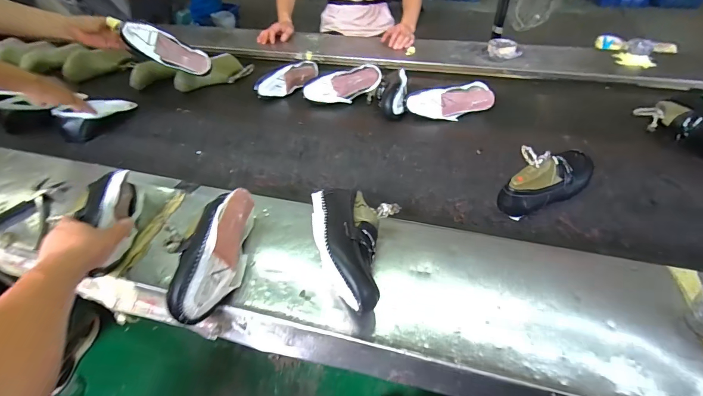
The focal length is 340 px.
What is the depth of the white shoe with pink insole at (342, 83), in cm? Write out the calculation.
Edges: (303, 96), (382, 76)
Physical span across the view ≈ 23.5 cm
Span in the image = √((382 - 303)² + (96 - 76)²) = 81 px
Depth = focal length · physical span / span in the image = 340 · 23.5 / 81 = 98.6 cm
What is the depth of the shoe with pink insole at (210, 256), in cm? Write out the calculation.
Edges: (241, 188), (189, 324)
Physical span across the view ≈ 22.0 cm
Span in the image = √((241 - 189)² + (324 - 188)²) = 146 px
Depth = focal length · physical span / span in the image = 340 · 22.0 / 146 = 51.2 cm
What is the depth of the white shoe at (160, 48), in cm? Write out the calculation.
Edges: (120, 27), (211, 70)
Physical span across the view ≈ 27.5 cm
Span in the image = √((211 - 120)² + (70 - 27)²) = 101 px
Depth = focal length · physical span / span in the image = 340 · 27.5 / 101 = 92.6 cm
